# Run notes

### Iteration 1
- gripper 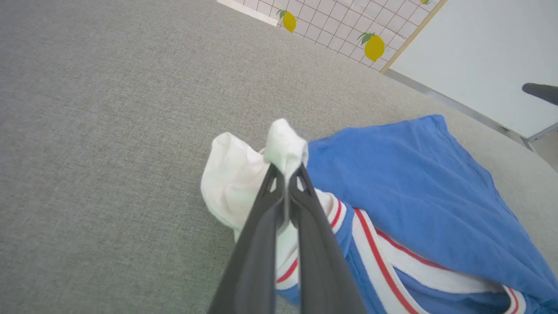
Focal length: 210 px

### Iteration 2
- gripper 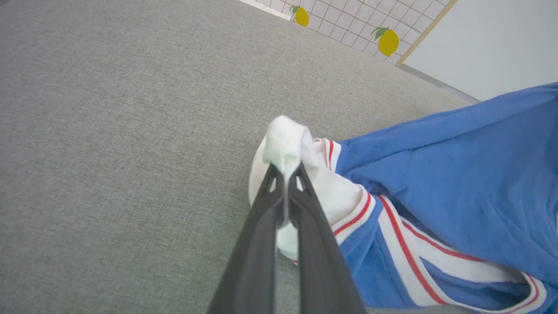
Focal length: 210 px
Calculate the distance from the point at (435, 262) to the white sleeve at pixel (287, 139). 18.2 centimetres
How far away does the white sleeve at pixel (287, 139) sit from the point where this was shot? 9.1 centimetres
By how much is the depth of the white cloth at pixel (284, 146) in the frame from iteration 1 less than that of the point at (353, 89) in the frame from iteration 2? 18.5 centimetres
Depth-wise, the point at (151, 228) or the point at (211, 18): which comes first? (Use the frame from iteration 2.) the point at (151, 228)
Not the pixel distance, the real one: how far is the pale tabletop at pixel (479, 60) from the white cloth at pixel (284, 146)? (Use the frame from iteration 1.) 131.2 centimetres
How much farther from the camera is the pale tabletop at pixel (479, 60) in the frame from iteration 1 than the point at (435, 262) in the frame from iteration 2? 75.8 centimetres
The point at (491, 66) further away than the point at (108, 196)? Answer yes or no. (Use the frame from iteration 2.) yes
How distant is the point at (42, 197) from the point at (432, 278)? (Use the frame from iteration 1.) 29.0 centimetres
